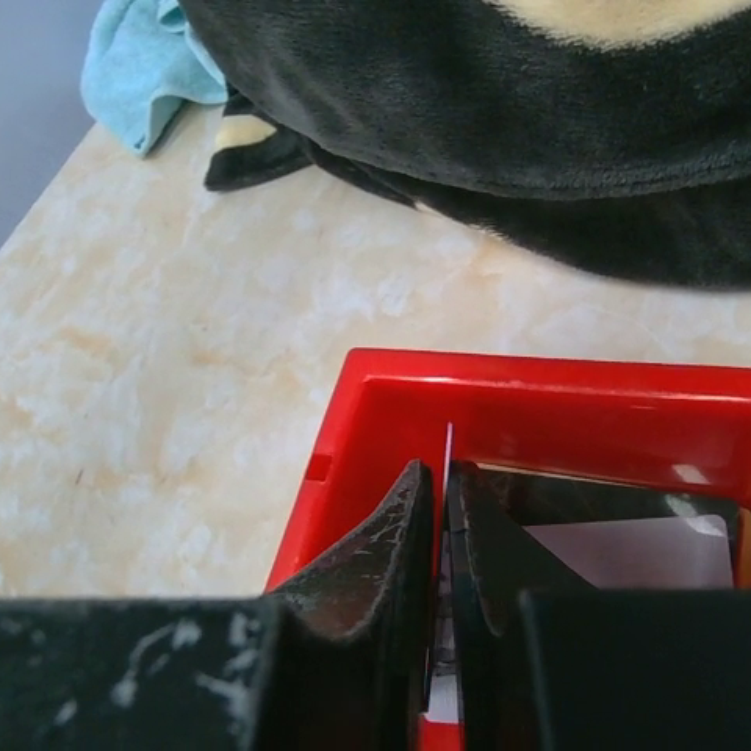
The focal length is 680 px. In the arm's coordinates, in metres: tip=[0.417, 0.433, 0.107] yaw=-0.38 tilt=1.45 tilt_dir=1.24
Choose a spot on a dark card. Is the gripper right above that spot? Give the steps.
Dark card: pixel (582, 498)
Spot straight below the gripper: (550, 575)
Offset right in the picture ~ 0.018 m
Offset up in the picture ~ 0.014 m
Picture right, in the arm's axes = (cos(yaw), sin(yaw)) = (cos(-0.38), sin(-0.38)) = (0.929, -0.371)
Picture up, in the arm's axes = (-sin(yaw), cos(yaw)) = (0.371, 0.929)
Move = offset right * picture right + offset up * picture up = 0.018 * (0.929, -0.371) + 0.014 * (0.371, 0.929) = (0.022, 0.006) m
Target = tip + move = (0.417, 0.433) + (0.022, 0.006) = (0.439, 0.439) m
Distance to move = sqrt(0.022**2 + 0.006**2) = 0.023 m
Lined up (within 0.02 m)? 0.023 >= 0.02, so no
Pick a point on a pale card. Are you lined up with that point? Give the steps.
Pale card: pixel (628, 554)
Spot straight below the gripper: (550, 575)
Offset right in the picture ~ 0.028 m
Offset up in the picture ~ -0.004 m
Picture right, in the arm's axes = (cos(yaw), sin(yaw)) = (cos(-0.38), sin(-0.38)) = (0.929, -0.371)
Picture up, in the arm's axes = (-sin(yaw), cos(yaw)) = (0.371, 0.929)
Move = offset right * picture right + offset up * picture up = 0.028 * (0.929, -0.371) + (-0.004) * (0.371, 0.929) = (0.025, -0.014) m
Target = tip + move = (0.417, 0.433) + (0.025, -0.014) = (0.442, 0.419) m
Distance to move = sqrt(0.025**2 + (-0.014)**2) = 0.029 m
Lined up (within 0.02 m)? 0.029 >= 0.02, so no
